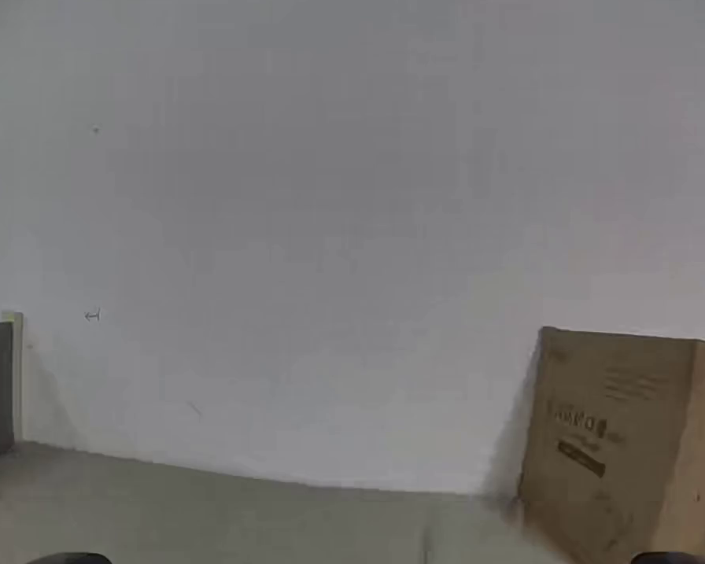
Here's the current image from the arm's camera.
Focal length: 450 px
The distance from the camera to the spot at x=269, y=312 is 1161 mm.
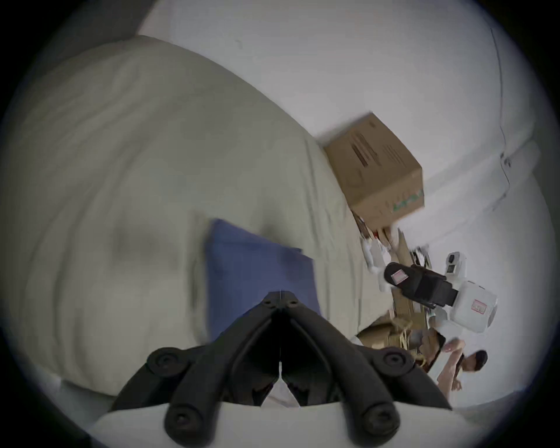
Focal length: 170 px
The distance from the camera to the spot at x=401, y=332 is 931 mm.
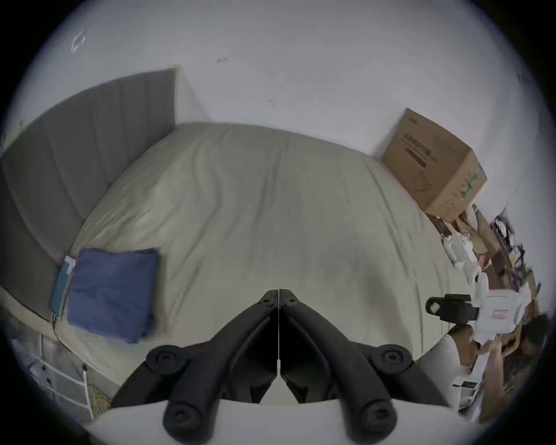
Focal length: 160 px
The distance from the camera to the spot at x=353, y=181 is 664 mm.
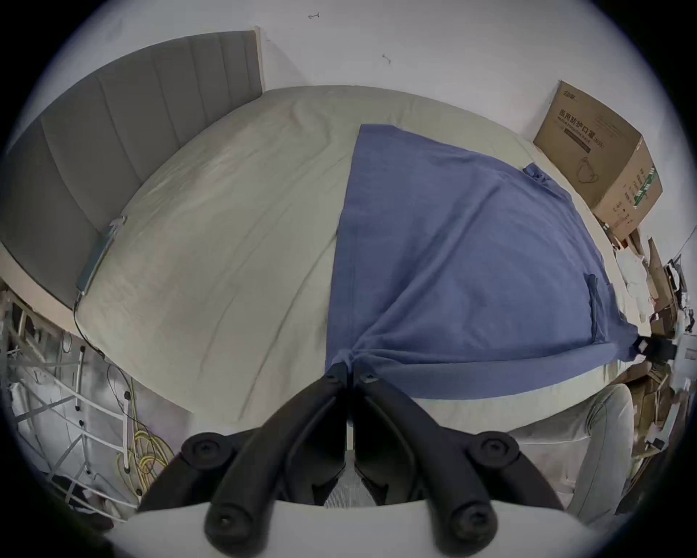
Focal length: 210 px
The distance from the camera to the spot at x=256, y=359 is 150 mm.
